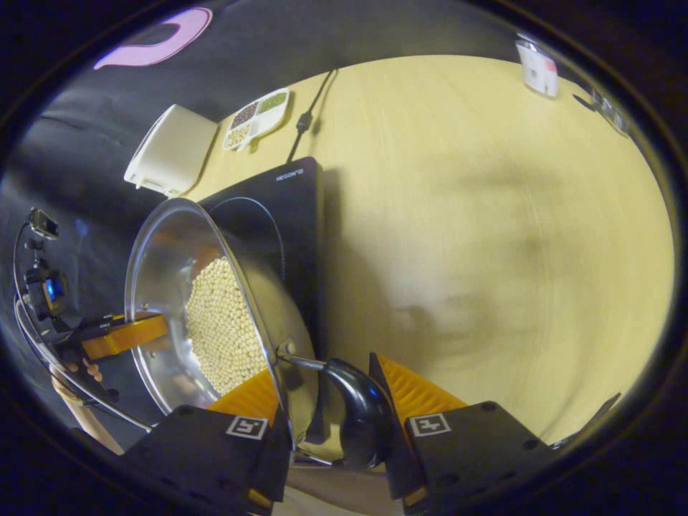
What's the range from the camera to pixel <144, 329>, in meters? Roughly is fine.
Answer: 0.21
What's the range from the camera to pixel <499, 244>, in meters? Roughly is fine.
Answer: 0.18
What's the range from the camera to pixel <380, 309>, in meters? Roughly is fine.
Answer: 0.22
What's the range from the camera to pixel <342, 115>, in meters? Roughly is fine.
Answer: 0.29
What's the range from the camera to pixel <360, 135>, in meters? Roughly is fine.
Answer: 0.27
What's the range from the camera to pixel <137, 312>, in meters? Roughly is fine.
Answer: 0.22
